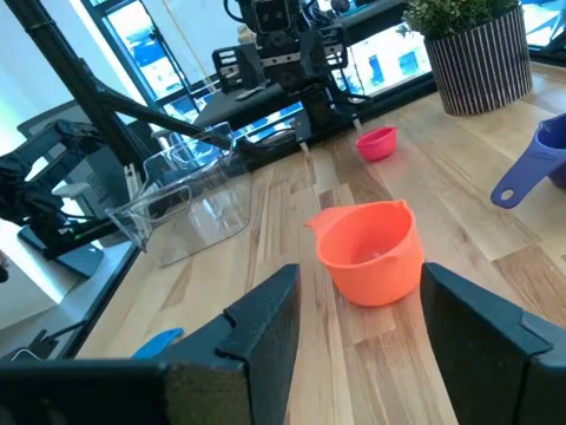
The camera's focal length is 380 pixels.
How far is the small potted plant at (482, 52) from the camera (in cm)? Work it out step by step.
Real size: about 13.0 cm
Opposite edges: (429, 58), (528, 47)
Apparent size = sqrt((528 - 429)^2 + (58 - 47)^2) = 100 px
Distance = focal length * real size / apparent size = 380 * 13.0 / 100 = 49.4 cm
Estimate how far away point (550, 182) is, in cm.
36.1
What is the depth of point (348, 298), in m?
0.321
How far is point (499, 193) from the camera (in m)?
0.323
